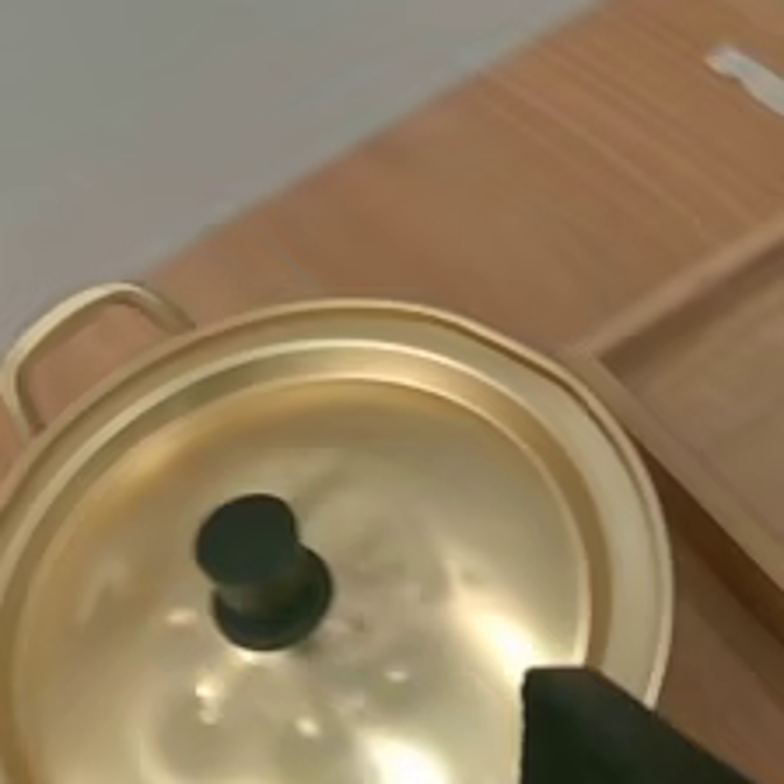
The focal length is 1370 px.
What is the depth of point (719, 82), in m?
0.465
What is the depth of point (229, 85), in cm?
45.8
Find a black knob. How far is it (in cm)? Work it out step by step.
Position in the image: (271, 582)
Edges: (228, 506), (295, 641)
Span in pixels = sqrt((295 - 228)^2 + (641 - 506)^2) = 151 px
Physical span ≈ 3.2 cm
Depth = focal length * physical span / span in pixels = 1370 * 3.2 / 151 = 29.0 cm
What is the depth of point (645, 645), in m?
0.271
